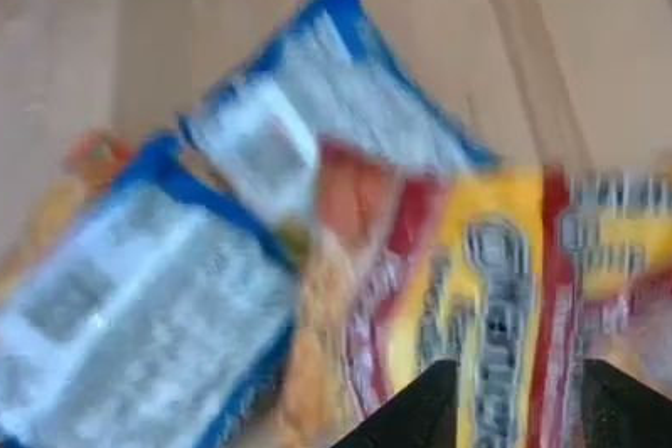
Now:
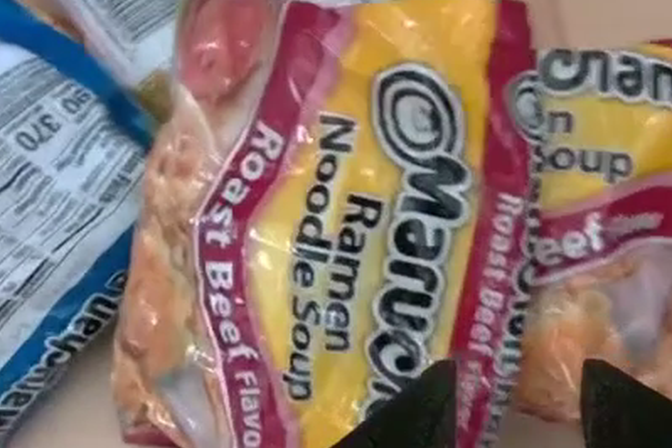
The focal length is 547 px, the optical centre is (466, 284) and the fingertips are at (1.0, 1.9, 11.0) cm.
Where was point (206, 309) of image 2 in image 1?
[354, 382]
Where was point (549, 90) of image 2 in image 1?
[582, 206]
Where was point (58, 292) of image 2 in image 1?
[234, 379]
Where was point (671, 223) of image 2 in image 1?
out of view
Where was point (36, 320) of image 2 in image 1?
[220, 401]
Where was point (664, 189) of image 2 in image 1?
out of view
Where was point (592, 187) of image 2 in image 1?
[619, 275]
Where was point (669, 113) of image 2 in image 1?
[670, 210]
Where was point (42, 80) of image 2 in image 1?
[217, 229]
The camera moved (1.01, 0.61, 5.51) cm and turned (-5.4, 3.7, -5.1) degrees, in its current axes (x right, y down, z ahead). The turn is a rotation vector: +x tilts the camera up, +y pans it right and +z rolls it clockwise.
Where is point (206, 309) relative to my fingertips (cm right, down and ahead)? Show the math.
Same point in image 1: (354, 382)
Lens distortion: small
Without the rotation = (354, 382) rotated by (5.4, -3.7, 5.1) degrees = (312, 319)
Shift in x = 312 − 206 = 106 px
Pixels from centre = 312 − 466 = -154 px
Depth = (focal length × move right − pixels from centre × move ahead) / shift = (547 × 1.01 − (-154) × 5.51) / 106 = (552.47 − (-848.54)) / 106 = 1401.01 / 106 = 13.2 cm
Right of the camera = (x − centre x) × depth / focal length = (206 − 466) × 13.2 / 547 = -6.3 cm
Down from the camera = (y − centre y) × depth / focal length = (309 − 284) × 13.2 / 547 = 0.6 cm
From the fingertips = (right, down, depth) − fingertips = (-6.3, 0.6, 13.2) − (1.0, 1.9, 11.0) = (-7.3, -1.3, 2.2) cm
Between the fingers? no
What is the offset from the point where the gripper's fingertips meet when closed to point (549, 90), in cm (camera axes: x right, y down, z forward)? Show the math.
Same point in image 1: (582, 206)
Lens distortion: small
Without the rotation = (582, 206) rotated by (5.4, -3.7, 5.1) degrees = (556, 163)
Shift in y = 163 − 90 = 73 px
Pixels from centre = 163 − 284 = -121 px
Depth = (focal length × move down − pixels from centre × move ahead) / shift = (547 × 0.61 − (-121) × 5.51) / 73 = (333.67 − (-666.71)) / 73 = 1000.38 / 73 = 13.7 cm
Right of the camera = (x − centre x) × depth / focal length = (549 − 466) × 13.7 / 547 = 2.1 cm
Down from the camera = (y − centre y) × depth / focal length = (90 − 284) × 13.7 / 547 = -4.9 cm
From the fingertips = (right, down, depth) − fingertips = (2.1, -4.9, 13.7) − (1.0, 1.9, 11.0) = (1.1, -6.8, 2.7) cm
Between the fingers? no
